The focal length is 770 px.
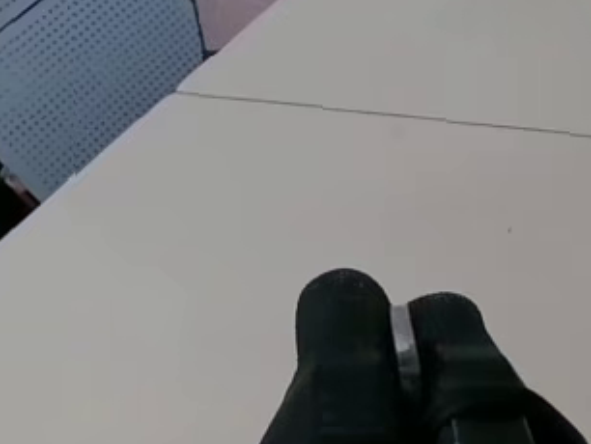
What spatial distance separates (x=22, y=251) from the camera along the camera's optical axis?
1.851ft

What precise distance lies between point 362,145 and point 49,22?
48.00 inches

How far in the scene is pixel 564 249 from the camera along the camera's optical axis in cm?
23.7

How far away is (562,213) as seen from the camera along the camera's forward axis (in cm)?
25.1

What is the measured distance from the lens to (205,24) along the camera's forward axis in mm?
1213

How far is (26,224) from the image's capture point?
2.024ft

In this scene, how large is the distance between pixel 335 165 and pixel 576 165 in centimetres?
13.6

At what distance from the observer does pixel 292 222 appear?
1.166 feet

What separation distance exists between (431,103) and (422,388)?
0.305 m

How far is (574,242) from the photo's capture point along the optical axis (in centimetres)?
23.8

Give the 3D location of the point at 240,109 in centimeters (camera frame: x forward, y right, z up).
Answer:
(53.2, -3.7, 7.7)

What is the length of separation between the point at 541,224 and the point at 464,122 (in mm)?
96

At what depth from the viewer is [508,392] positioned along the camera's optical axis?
0.071m

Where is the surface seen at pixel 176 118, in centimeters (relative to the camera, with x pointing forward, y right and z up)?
(60.0, -9.2, 8.0)

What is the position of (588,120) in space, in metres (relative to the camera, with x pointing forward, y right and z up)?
(0.285, 0.111, 0.038)

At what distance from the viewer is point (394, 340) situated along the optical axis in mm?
86
